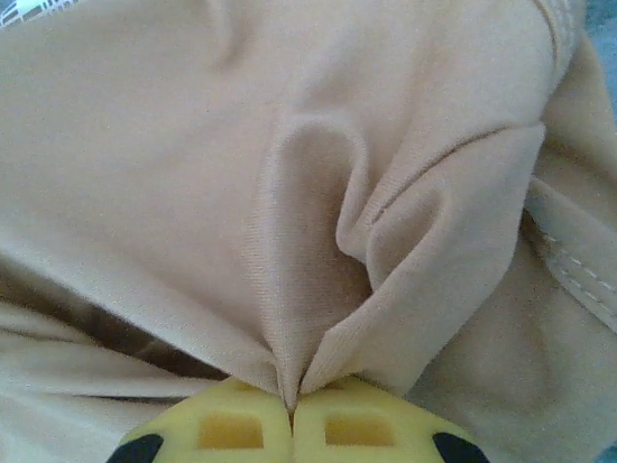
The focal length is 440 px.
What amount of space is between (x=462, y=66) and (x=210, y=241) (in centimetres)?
7.5

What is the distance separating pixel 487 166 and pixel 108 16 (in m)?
0.133

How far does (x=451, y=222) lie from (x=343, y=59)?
0.050 meters

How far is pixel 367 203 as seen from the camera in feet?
0.282

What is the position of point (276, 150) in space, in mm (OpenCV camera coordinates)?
(-7, -17, 94)

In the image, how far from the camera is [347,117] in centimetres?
9.8

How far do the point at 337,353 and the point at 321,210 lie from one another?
1.25 inches

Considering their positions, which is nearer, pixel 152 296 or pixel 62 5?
pixel 152 296

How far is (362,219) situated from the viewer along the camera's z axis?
8.6 centimetres

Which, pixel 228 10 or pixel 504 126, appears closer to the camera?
pixel 504 126

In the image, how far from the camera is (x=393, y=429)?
68 millimetres

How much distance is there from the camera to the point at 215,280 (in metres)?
0.111

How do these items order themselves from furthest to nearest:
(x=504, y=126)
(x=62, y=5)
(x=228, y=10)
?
(x=62, y=5) → (x=228, y=10) → (x=504, y=126)

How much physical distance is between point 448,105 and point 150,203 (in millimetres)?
89

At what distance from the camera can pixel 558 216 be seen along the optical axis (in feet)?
0.306

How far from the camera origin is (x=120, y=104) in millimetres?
140

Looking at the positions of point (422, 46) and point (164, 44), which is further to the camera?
point (164, 44)

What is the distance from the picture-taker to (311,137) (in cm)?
9.6

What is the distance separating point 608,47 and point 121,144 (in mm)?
133

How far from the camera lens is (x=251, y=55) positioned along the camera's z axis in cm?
13.0

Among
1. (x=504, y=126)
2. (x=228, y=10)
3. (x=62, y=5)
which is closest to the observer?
(x=504, y=126)

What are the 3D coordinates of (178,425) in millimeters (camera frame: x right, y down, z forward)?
(-20, 30, 67)

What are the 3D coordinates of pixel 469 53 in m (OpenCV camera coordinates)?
(0.031, -0.034, 0.084)
